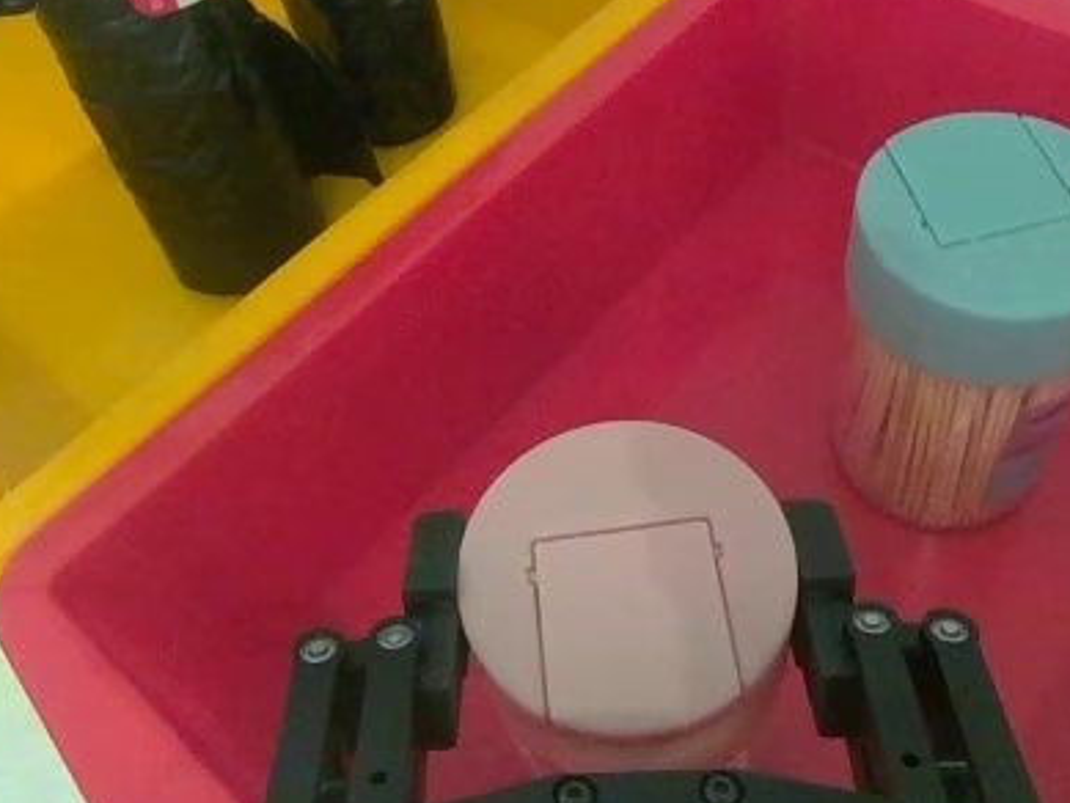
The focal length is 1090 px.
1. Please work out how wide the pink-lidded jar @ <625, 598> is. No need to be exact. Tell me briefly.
A grasp on the pink-lidded jar @ <625, 598> requires a jaw opening of about 5 cm.
